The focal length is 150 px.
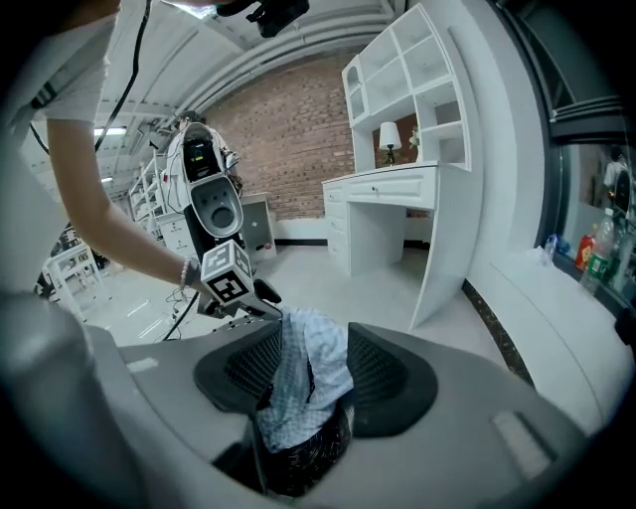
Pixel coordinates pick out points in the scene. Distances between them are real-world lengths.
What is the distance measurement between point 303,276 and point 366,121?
142.1 cm

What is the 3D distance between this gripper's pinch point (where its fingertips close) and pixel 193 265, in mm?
242

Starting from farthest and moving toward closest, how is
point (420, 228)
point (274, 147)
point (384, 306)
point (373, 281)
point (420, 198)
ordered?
point (274, 147), point (420, 228), point (373, 281), point (384, 306), point (420, 198)

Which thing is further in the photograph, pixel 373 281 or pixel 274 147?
pixel 274 147

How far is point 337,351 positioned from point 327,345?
0.073 ft

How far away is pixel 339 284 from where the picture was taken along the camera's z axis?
3.573 feet

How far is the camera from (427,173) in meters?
0.41

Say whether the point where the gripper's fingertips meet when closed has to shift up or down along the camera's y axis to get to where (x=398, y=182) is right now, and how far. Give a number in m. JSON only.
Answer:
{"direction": "up", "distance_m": 0.328}

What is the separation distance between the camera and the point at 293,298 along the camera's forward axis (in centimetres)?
99.8

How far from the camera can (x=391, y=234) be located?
1.16m

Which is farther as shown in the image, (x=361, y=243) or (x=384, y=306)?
(x=361, y=243)

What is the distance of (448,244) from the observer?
51.4 centimetres

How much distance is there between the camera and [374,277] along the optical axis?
1112 mm

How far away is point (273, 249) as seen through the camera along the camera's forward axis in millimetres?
1732

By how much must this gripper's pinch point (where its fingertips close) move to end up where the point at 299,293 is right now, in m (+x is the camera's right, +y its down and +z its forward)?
(-0.107, 0.253, 0.934)

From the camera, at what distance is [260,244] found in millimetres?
1776

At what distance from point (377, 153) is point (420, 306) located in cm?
143.7

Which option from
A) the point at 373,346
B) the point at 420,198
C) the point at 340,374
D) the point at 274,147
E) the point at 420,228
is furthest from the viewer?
the point at 274,147

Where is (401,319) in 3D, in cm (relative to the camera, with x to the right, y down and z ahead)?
(46.7, 37.5, 71.0)

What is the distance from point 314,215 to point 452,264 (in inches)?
59.94

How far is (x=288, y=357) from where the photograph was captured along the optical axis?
314mm

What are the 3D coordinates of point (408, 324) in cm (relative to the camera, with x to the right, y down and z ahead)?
(48.7, 38.7, 66.8)

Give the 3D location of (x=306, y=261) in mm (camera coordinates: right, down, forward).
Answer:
(-92, 116, 1515)

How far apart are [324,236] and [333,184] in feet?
2.86

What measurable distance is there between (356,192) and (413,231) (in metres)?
1.09

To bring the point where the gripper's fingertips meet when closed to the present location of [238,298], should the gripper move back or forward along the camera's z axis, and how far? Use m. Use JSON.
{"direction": "forward", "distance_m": 0.123}

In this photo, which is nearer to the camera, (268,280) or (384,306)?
(384,306)
